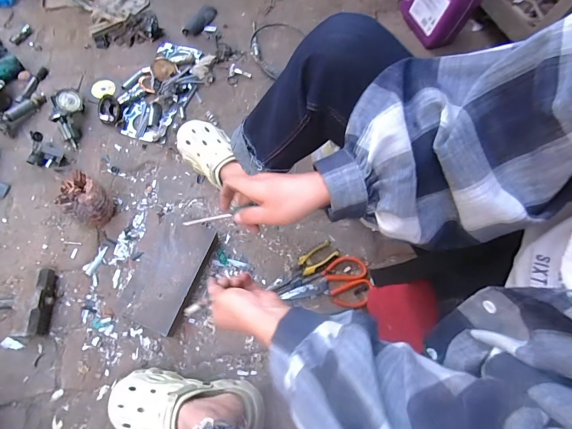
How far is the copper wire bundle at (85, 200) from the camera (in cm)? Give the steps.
Endpoints: (61, 183), (111, 219)
Physical span ≈ 13.5 cm
Span in pixels = √((111 − 61)² + (219 − 183)²) = 62 px
Focal length ≈ 340 px
Distance = focal length × physical span / span in pixels = 340 × 13.5 / 62 = 74.0 cm
